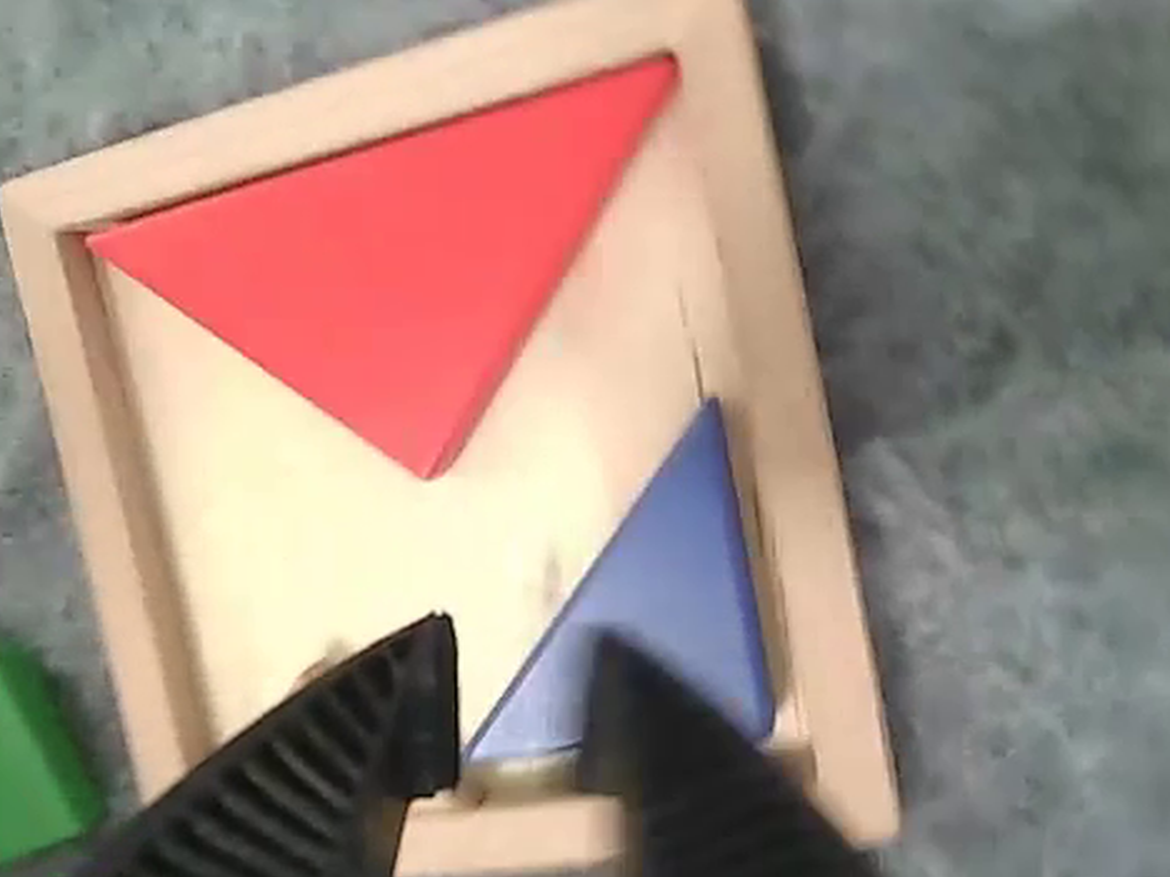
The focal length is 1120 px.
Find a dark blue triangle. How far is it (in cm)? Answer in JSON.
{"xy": [668, 588], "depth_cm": 16.9}
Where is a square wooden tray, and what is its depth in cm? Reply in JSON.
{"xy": [198, 463], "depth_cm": 19.2}
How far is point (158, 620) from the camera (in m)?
0.19
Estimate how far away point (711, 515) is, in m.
0.17
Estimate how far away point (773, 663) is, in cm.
17.0
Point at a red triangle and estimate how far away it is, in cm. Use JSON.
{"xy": [381, 276], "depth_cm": 17.0}
